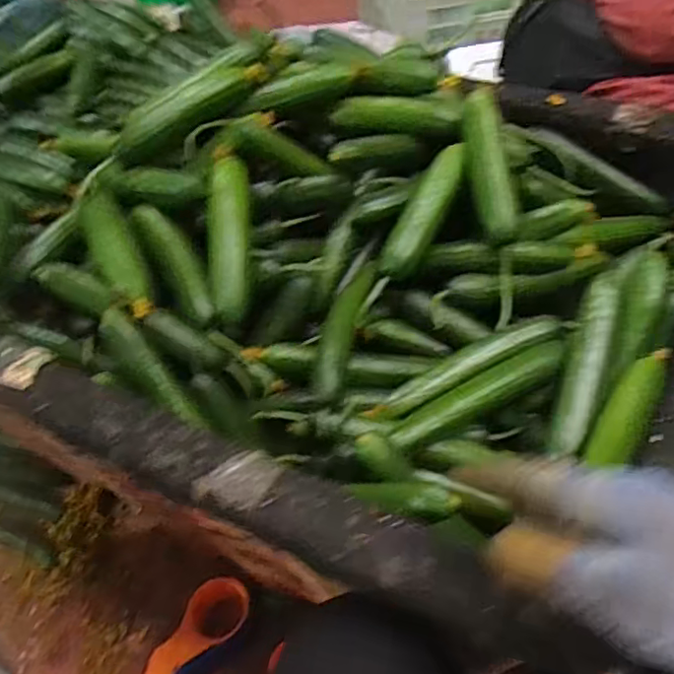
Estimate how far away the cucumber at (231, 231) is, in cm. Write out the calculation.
Opposite edges: (229, 154), (227, 327)
True size ≈ 15.6 cm
Size in the image = √((229 - 227)² + (327 - 154)²) = 173 px
Focal length ≈ 590 px
Depth = focal length · true size / size in the image = 590 · 15.6 / 173 = 53.2 cm
